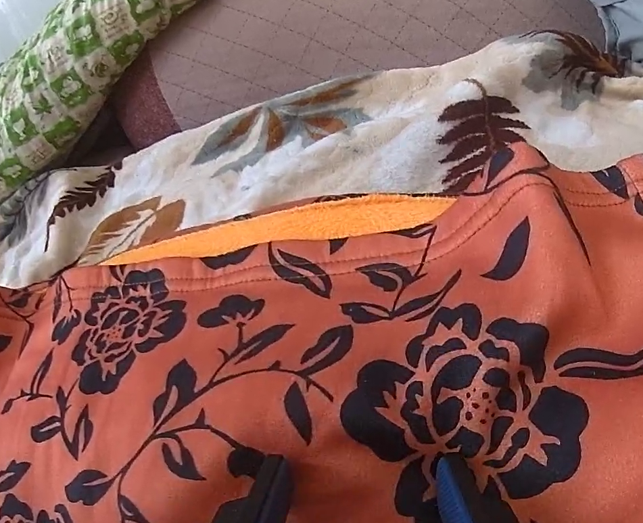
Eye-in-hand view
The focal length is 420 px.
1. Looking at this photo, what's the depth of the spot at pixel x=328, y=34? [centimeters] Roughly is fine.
Around 37 centimeters.
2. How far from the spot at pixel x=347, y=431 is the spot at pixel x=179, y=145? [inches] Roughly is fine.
Straight line: 13 inches.
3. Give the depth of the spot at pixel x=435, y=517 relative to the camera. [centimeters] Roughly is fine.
Roughly 9 centimeters.
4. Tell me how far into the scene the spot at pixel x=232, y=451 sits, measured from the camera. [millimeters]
Estimated at 120 millimeters.
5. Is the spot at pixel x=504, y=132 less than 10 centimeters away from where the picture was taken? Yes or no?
No
